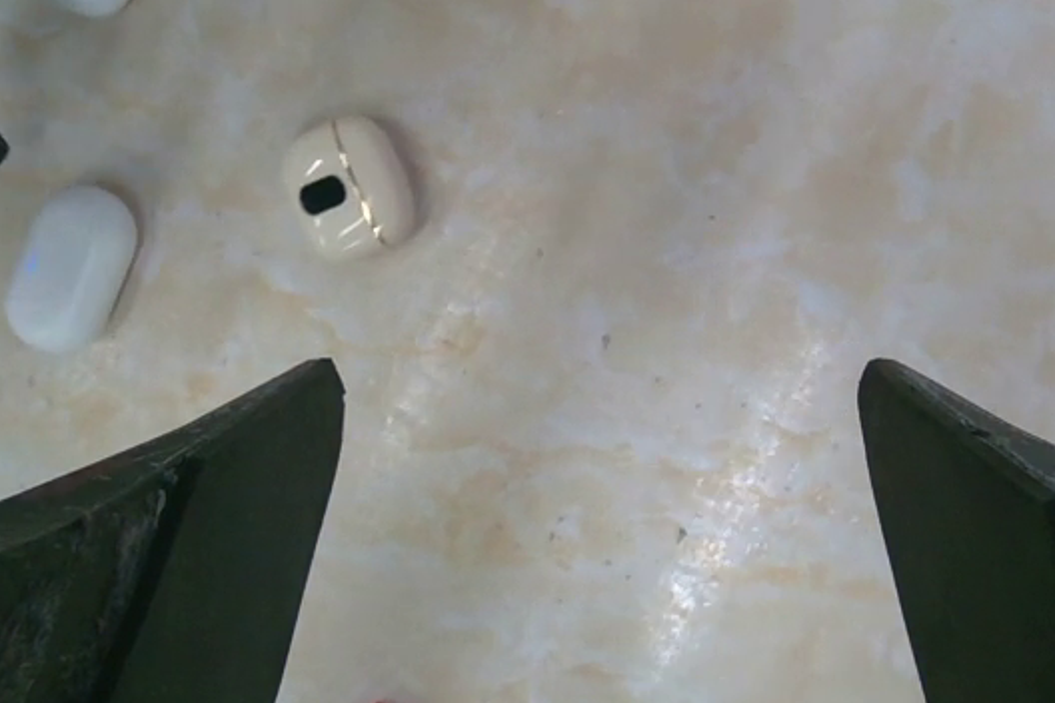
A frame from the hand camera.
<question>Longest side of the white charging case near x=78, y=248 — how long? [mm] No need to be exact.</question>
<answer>69</answer>
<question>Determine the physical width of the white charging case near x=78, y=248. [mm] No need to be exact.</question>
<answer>40</answer>
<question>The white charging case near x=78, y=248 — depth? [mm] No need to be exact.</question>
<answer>347</answer>
